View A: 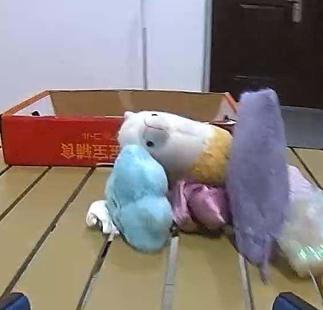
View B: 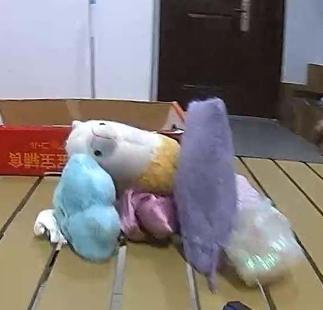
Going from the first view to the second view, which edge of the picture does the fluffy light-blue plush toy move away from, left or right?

right

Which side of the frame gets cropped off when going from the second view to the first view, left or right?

right

